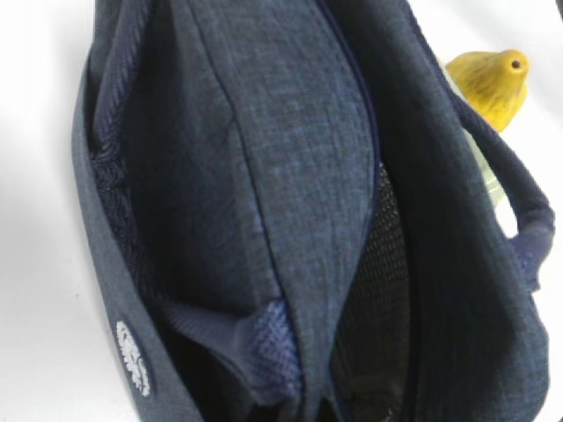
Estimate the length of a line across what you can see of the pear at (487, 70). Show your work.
Actual size ≈ 5.7 cm
Opposite edges: (469, 52), (522, 105)
Size in the image = √((522 − 469)² + (105 − 52)²) = 75 px
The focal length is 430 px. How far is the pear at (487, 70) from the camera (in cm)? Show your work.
Depth = focal length × actual size ÷ size in the image = 430 × 5.7 ÷ 75 = 32.7 cm
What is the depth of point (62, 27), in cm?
33.3
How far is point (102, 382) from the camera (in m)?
0.28
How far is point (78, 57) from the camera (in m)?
0.33
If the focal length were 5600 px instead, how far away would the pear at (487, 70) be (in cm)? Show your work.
Depth = focal length × actual size ÷ size in the image = 5600 × 5.7 ÷ 75 = 425.6 cm
